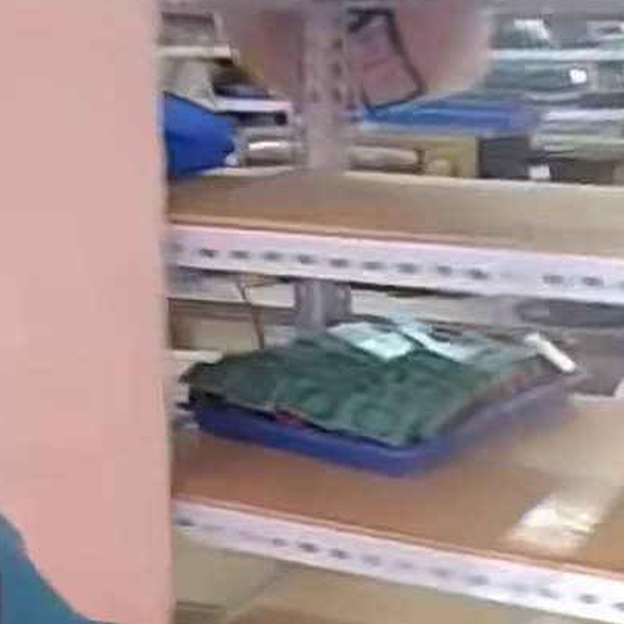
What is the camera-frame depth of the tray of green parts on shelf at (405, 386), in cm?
108.7
